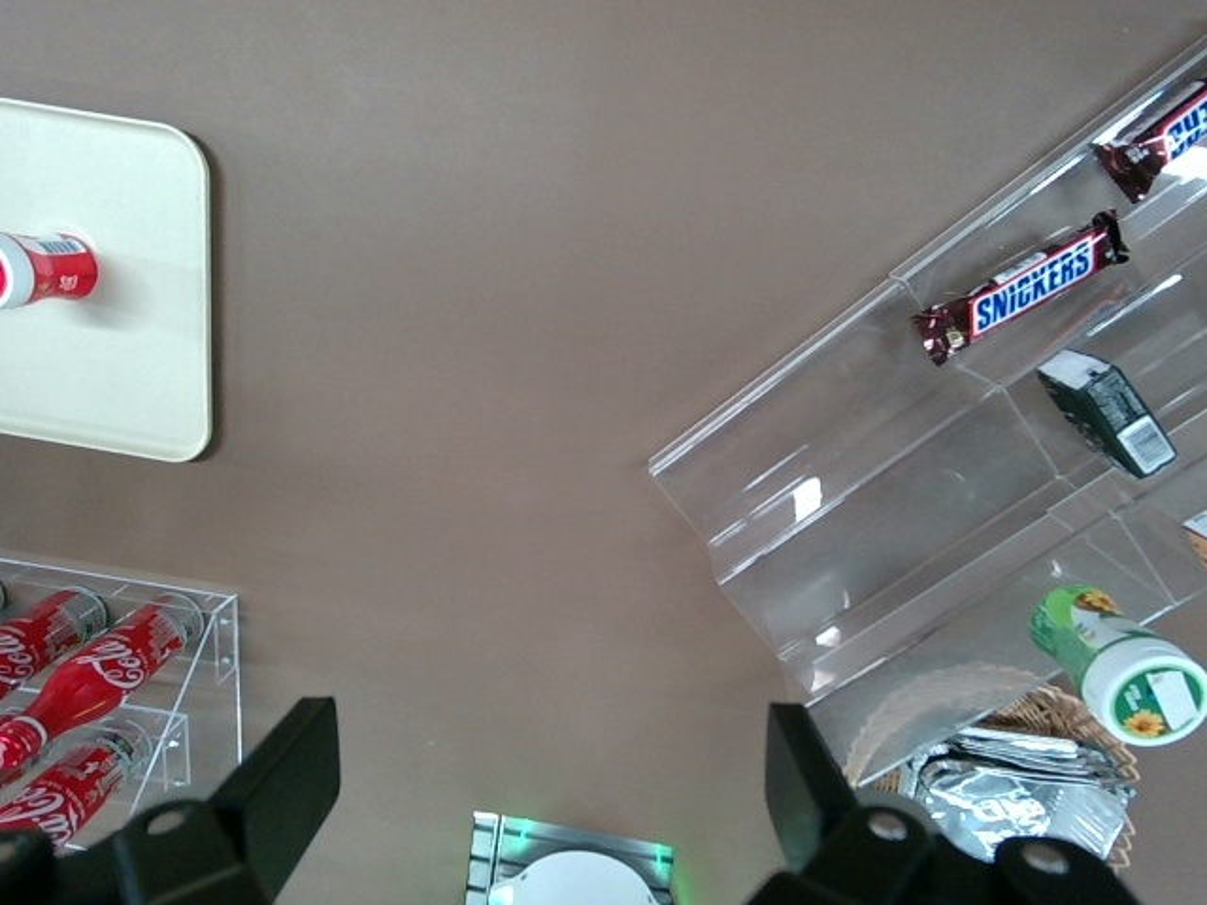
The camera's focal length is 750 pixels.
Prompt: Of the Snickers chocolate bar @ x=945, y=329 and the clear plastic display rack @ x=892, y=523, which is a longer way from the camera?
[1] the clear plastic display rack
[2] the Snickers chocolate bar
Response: 1

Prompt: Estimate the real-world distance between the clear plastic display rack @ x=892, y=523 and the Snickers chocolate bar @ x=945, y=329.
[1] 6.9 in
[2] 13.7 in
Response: 1

